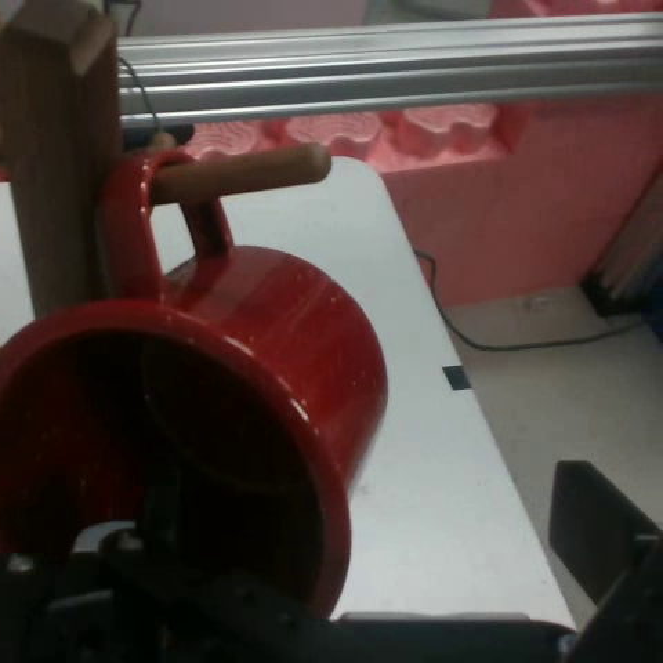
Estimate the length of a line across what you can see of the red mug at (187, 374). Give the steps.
Actual size ≈ 10.0 cm
Opposite edges: (15, 334), (380, 419)
Size in the image = √((380 - 15)² + (419 - 334)²) = 375 px
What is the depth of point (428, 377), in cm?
53.6
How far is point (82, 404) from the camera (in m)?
0.25
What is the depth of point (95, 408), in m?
0.26
